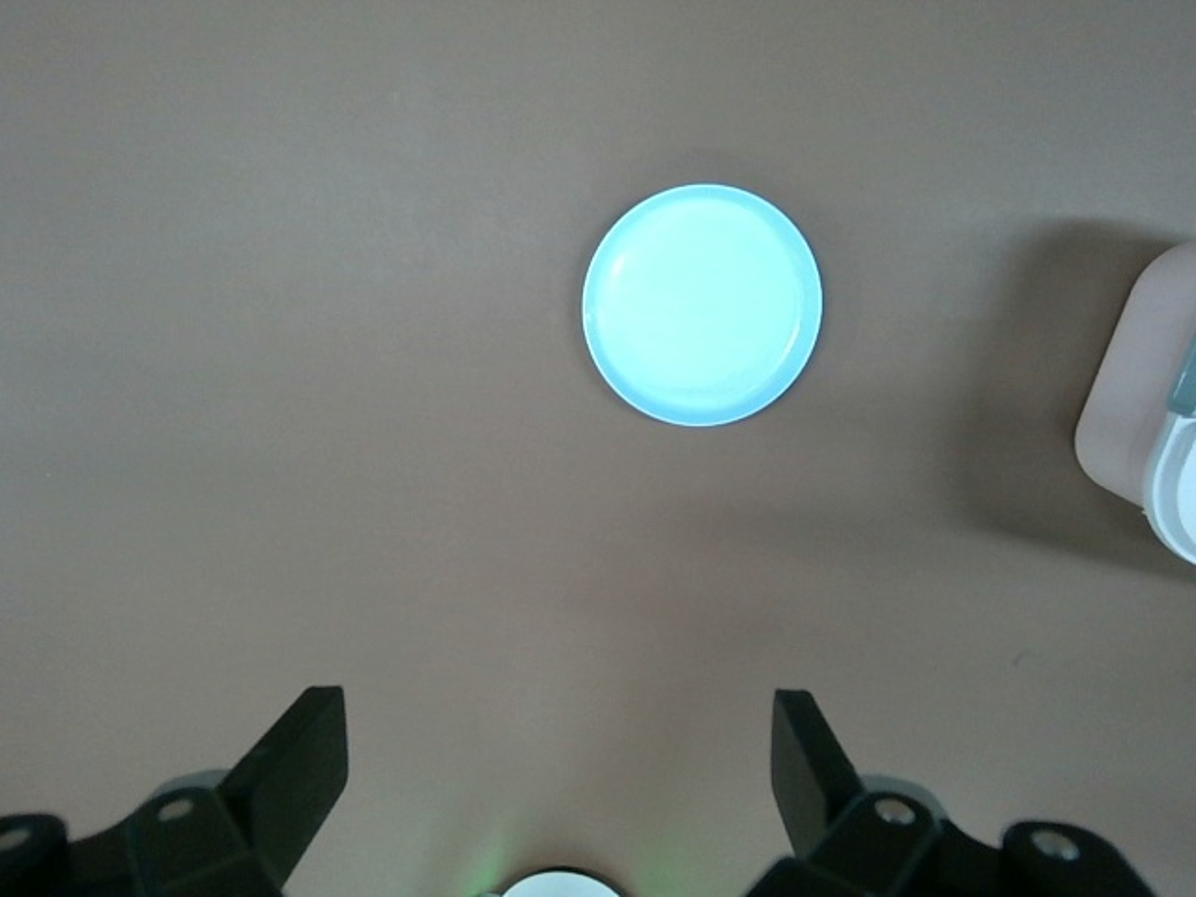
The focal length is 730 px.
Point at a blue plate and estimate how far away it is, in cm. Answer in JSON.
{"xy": [703, 284], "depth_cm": 57.4}
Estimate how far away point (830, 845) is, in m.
0.098
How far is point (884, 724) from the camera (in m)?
0.649
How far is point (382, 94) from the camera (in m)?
0.567
